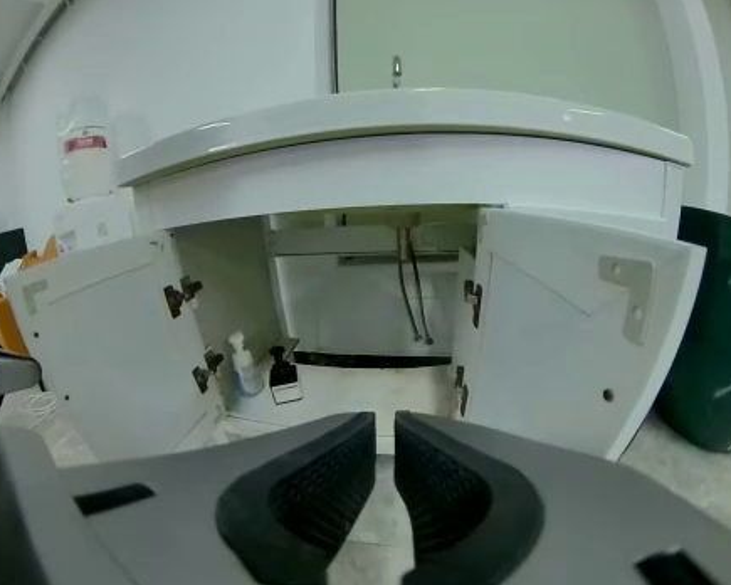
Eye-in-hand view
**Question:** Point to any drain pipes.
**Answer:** x=415, y=281

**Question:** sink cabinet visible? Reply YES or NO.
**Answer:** YES

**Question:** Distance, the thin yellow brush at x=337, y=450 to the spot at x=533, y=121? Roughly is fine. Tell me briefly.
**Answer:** I can't answer that: there isn't a thin yellow brush in the photo.

